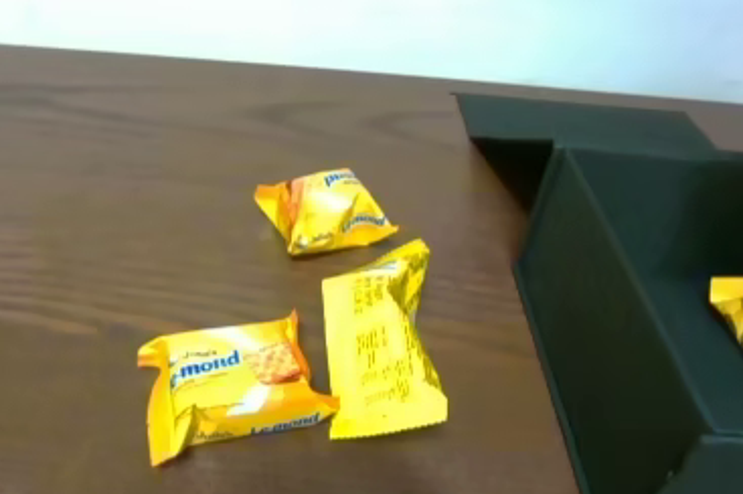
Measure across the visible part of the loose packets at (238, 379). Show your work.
Real size ≈ 7.0 cm
Endpoints: (149, 404), (306, 361)
Size in the image = √((306 − 149)² + (404 − 361)²) = 163 px
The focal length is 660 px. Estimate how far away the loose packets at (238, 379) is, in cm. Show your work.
Distance from the camera = focal length × real size / size in the image = 660 × 7.0 / 163 = 28.3 cm
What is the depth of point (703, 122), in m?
0.552
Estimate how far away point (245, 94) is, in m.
0.543
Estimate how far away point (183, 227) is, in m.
0.399
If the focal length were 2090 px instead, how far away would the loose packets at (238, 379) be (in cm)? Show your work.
Distance from the camera = focal length × real size / size in the image = 2090 × 7.0 / 163 = 89.8 cm
